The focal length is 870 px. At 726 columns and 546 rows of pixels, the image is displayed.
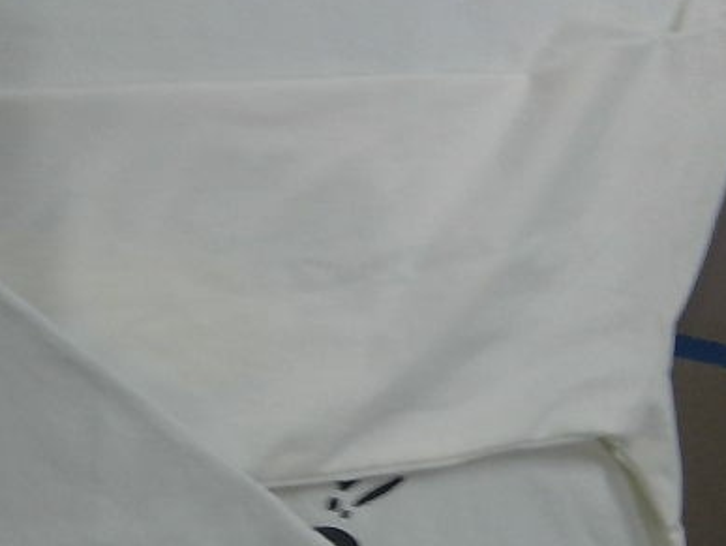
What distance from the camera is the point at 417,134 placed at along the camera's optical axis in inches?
12.22

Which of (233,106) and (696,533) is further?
(696,533)

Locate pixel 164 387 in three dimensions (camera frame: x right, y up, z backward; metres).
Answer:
(-0.061, -0.035, -0.264)

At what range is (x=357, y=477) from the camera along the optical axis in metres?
0.290

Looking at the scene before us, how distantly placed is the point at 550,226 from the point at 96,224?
16.5 centimetres

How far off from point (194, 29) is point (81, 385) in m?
0.120

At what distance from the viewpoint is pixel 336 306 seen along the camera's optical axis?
0.958 feet

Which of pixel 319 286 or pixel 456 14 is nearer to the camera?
pixel 319 286

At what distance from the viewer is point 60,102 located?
10.27 inches

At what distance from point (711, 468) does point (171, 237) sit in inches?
9.20

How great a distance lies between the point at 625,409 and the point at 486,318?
0.068 meters

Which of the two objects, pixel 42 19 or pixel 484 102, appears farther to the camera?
pixel 484 102

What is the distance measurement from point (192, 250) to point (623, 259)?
169 mm

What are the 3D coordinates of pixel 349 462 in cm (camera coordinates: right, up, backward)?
(-0.4, -6.3, -28.8)

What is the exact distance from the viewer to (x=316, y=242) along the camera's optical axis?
29.2 cm

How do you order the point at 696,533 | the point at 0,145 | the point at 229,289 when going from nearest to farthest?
the point at 0,145, the point at 229,289, the point at 696,533

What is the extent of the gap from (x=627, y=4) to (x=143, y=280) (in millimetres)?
221

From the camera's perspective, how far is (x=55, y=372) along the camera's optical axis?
0.775 feet

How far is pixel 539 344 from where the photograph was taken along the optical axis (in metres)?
0.323

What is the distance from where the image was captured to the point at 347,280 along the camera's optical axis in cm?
29.5

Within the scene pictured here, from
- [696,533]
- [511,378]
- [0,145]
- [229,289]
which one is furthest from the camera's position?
[696,533]

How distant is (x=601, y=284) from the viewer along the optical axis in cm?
33.7

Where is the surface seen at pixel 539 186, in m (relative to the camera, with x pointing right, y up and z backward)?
(0.065, 0.032, -0.328)
